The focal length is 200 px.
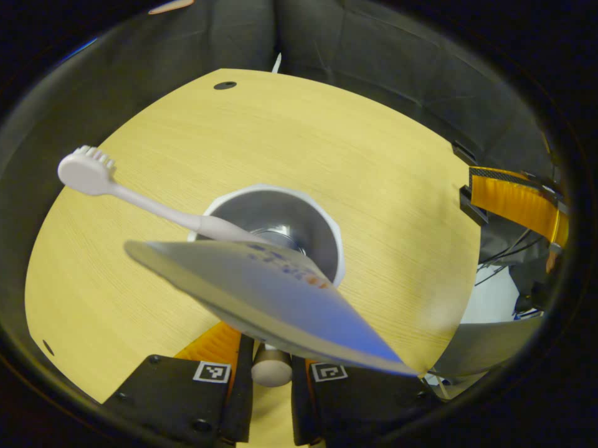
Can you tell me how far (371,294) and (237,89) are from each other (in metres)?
0.539

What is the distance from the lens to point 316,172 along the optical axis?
0.274 metres

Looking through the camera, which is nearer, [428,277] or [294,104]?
[428,277]

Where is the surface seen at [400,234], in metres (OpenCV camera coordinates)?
(0.142, 0.015, 0.253)

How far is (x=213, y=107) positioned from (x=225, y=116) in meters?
0.057

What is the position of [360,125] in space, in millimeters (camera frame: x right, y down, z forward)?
(134, -227, 349)

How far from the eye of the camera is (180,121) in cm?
28.9

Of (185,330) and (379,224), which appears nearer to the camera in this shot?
(185,330)

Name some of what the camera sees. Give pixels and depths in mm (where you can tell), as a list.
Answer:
- cup (271, 230)
- toothpaste (278, 292)
- desk (371, 174): 290 mm
- toothbrush (122, 189)

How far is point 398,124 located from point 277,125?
301mm

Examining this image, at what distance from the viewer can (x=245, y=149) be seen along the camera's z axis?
0.275 meters

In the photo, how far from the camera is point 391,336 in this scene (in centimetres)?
19.1

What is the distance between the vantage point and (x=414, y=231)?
0.851 ft

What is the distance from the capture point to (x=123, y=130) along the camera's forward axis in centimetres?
25.8

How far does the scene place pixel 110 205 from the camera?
0.654 ft

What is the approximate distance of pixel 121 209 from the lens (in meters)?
0.202

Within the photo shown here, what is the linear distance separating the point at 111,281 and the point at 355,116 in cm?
54.5

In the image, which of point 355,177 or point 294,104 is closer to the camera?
point 355,177
